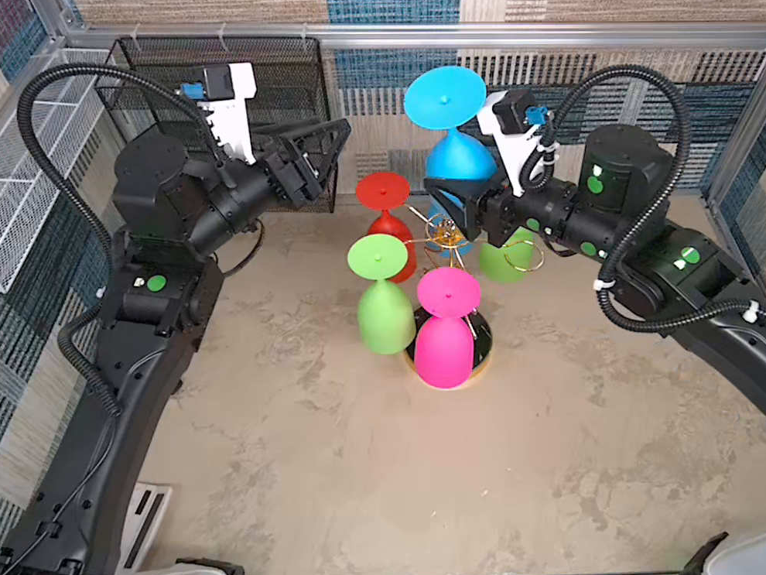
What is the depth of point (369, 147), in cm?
116.6
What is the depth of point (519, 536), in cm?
81.7
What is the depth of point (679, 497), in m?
0.85
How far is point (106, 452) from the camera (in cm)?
42.1
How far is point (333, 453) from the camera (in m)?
0.89
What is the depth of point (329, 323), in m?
1.05
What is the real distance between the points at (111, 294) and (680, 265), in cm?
46.9
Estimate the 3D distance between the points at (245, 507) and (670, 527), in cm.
60.4
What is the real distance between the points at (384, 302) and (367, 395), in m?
0.23
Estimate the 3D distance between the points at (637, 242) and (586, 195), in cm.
6.0
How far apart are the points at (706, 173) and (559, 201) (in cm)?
85.5
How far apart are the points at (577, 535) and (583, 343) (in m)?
0.31
